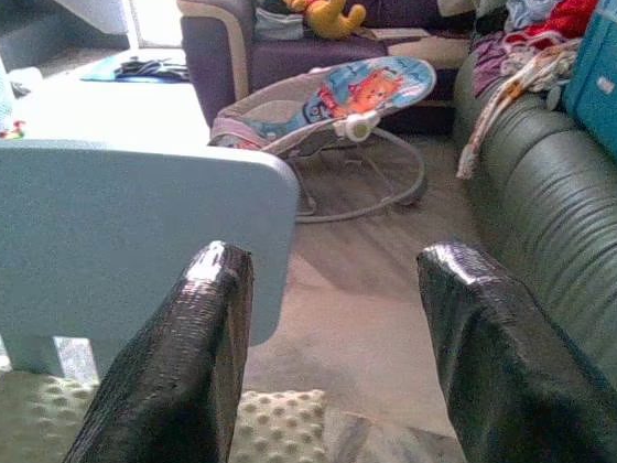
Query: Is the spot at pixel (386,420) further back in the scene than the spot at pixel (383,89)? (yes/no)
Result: no
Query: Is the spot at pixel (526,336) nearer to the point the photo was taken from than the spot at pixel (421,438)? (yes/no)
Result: yes
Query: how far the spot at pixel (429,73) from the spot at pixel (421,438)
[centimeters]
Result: approximately 97.6 cm
